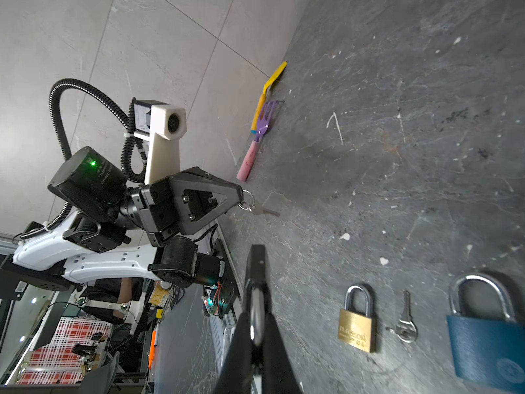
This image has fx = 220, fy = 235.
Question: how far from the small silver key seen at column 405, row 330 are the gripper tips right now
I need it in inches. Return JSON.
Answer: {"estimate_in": 6.3}

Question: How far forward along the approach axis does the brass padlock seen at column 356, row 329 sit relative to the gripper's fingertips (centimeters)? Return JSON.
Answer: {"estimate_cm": 7.0}

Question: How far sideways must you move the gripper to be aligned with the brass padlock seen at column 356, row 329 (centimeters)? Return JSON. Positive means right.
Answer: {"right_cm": 9.6}

